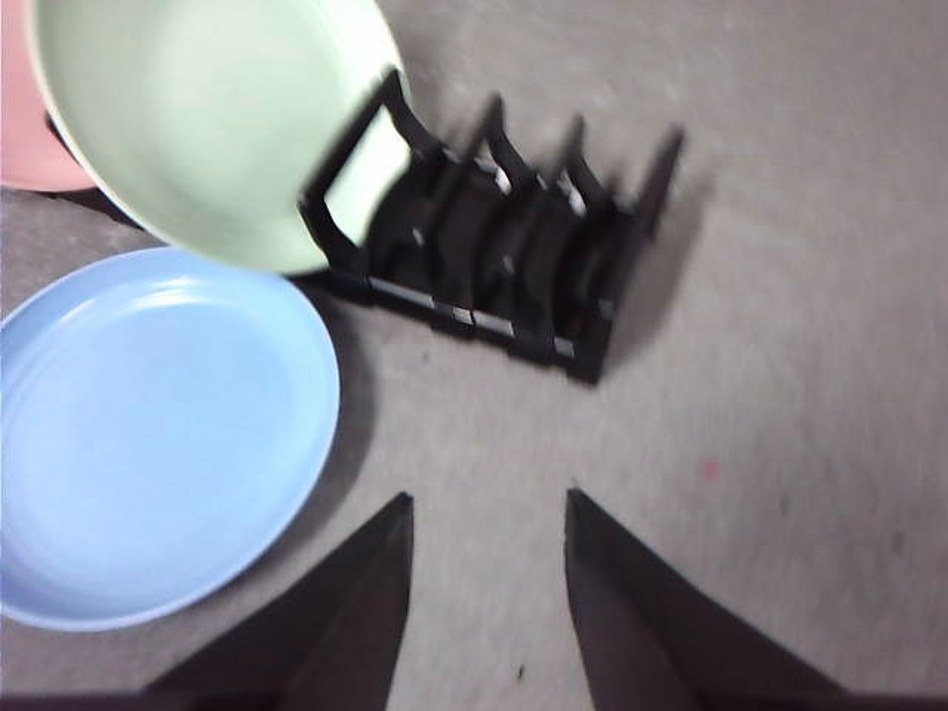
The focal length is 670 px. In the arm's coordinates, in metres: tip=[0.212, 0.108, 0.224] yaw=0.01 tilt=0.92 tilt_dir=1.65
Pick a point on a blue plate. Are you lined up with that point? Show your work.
Blue plate: pixel (172, 376)
Going straight down, the gripper lands at: (527, 660)
Error right in the picture ~ -0.185 m
Error up in the picture ~ 0.136 m
Picture right, in the arm's axes = (cos(yaw), sin(yaw)) = (cos(0.01), sin(0.01)) = (1.000, 0.010)
Picture up, in the arm's axes = (-sin(yaw), cos(yaw)) = (-0.010, 1.000)
Move = error right * picture right + error up * picture up = -0.185 * (1.000, 0.010) + 0.136 * (-0.010, 1.000) = (-0.186, 0.134) m
Target = tip + move = (0.212, 0.108) + (-0.186, 0.134) = (0.026, 0.242) m
Distance to move = sqrt((-0.186)**2 + 0.134**2) = 0.229 m
Lined up (within 0.02 m)? 0.229 >= 0.02, so no
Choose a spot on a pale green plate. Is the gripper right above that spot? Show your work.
Pale green plate: pixel (199, 110)
Going straight down, the gripper lands at: (527, 660)
Error right in the picture ~ -0.160 m
Error up in the picture ~ 0.249 m
Picture right, in the arm's axes = (cos(yaw), sin(yaw)) = (cos(0.01), sin(0.01)) = (1.000, 0.010)
Picture up, in the arm's axes = (-sin(yaw), cos(yaw)) = (-0.010, 1.000)
Move = error right * picture right + error up * picture up = -0.160 * (1.000, 0.010) + 0.249 * (-0.010, 1.000) = (-0.162, 0.247) m
Target = tip + move = (0.212, 0.108) + (-0.162, 0.247) = (0.050, 0.355) m
Distance to move = sqrt((-0.162)**2 + 0.247**2) = 0.295 m
Lined up (within 0.02 m)? 0.295 >= 0.02, so no
